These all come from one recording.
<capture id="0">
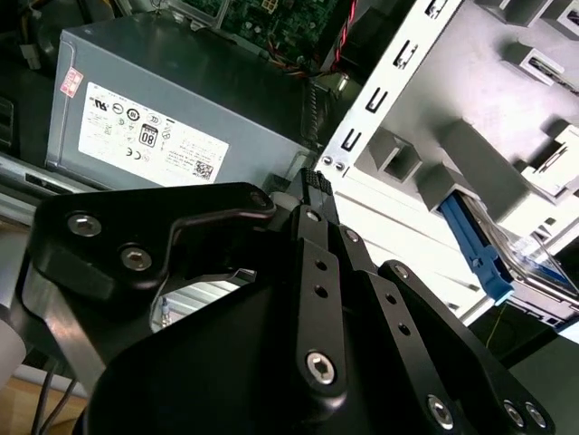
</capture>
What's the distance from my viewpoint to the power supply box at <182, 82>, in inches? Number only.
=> 7.4
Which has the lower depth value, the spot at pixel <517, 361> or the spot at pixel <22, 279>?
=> spot at pixel <22, 279>
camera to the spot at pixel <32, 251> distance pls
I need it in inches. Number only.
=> 2.7
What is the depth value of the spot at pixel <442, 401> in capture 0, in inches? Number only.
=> 2.7
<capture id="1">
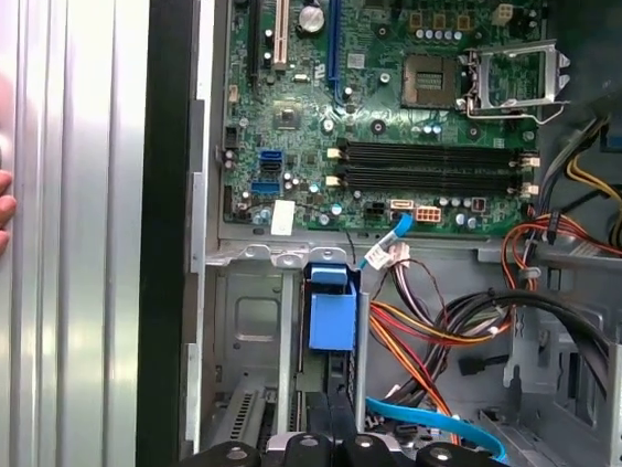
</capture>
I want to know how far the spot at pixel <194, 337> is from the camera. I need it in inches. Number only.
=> 7.6
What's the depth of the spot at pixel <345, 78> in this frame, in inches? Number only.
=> 13.6
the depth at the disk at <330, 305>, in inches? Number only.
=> 8.0
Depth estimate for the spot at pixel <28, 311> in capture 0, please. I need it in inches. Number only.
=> 3.1
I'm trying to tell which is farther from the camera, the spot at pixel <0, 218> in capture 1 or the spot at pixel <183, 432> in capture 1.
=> spot at pixel <0, 218> in capture 1
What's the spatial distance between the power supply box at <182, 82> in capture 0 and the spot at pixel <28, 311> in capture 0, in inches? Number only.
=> 5.6
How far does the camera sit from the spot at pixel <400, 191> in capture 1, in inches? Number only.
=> 13.6
